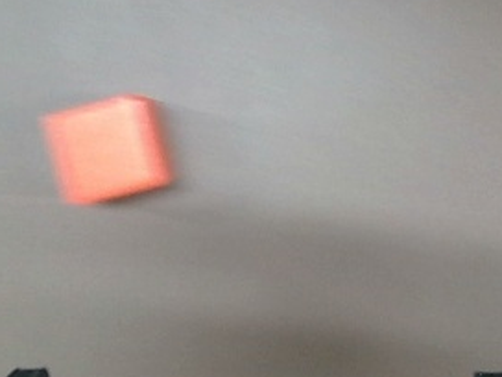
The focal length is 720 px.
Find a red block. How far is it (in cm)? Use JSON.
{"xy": [107, 150], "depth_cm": 38.2}
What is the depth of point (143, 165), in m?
0.383
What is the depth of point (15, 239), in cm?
42.1
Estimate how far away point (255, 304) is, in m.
0.428
